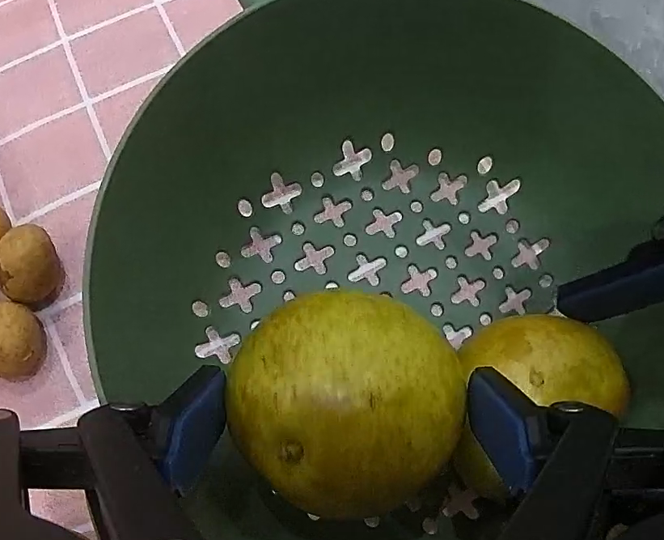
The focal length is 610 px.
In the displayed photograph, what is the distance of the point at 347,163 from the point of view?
233 mm

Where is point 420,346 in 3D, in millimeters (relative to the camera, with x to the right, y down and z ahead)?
(21, 18, 143)

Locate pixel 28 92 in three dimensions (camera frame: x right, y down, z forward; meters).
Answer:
(-0.133, -0.075, 0.232)

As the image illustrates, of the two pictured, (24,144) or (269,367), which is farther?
(24,144)

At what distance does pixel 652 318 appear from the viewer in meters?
0.191

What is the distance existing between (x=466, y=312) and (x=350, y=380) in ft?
0.345

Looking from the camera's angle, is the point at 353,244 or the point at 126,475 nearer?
the point at 126,475

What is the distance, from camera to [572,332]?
6.98 inches

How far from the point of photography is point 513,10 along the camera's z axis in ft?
0.598

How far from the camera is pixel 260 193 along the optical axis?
0.718 ft

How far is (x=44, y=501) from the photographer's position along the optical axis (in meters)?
0.189

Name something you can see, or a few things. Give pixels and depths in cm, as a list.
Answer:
- yellow-green pear (343,401): 13.3 cm

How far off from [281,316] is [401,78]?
10.7 cm

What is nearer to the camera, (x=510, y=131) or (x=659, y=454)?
(x=659, y=454)

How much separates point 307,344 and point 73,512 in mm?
122

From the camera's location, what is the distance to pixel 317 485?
138 millimetres

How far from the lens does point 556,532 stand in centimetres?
6.3

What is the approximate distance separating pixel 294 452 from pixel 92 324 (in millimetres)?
55
